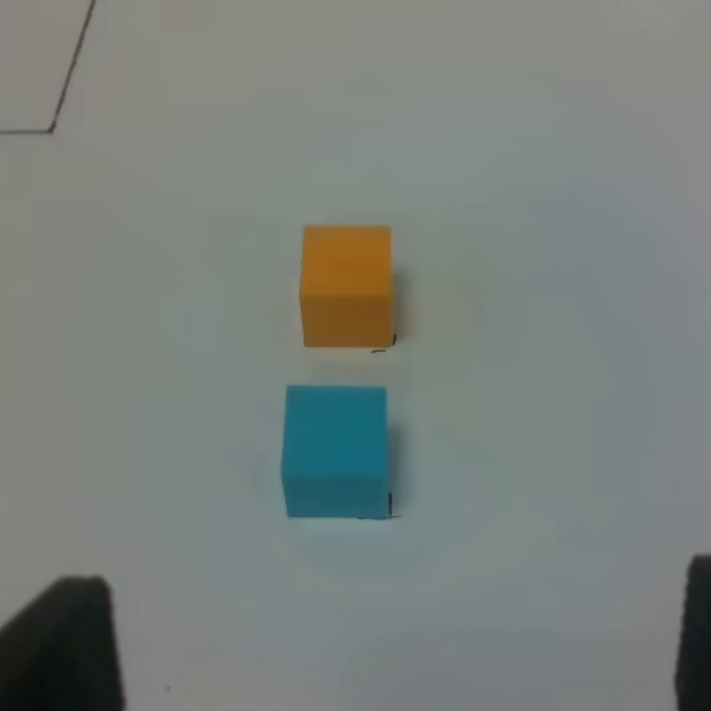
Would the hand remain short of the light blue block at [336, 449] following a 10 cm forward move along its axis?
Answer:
yes
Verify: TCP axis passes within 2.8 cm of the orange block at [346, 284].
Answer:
no
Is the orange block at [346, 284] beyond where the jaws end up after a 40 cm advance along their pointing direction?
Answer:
no
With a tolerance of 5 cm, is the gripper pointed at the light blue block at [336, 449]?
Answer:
no
